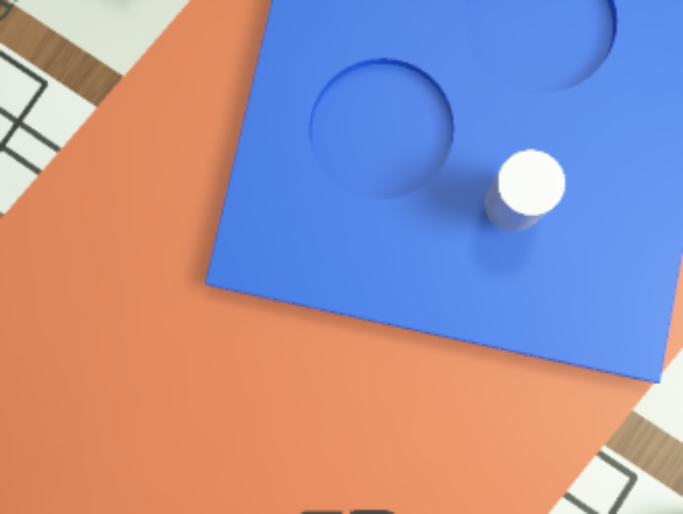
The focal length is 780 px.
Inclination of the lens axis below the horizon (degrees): 83°
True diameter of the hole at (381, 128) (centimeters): 4.8 centimetres
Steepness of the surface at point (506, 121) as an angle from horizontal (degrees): 0°
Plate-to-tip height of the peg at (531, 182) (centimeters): 3.3 centimetres
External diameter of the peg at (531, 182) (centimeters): 1.8 centimetres
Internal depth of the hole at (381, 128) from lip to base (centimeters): 0.5 centimetres
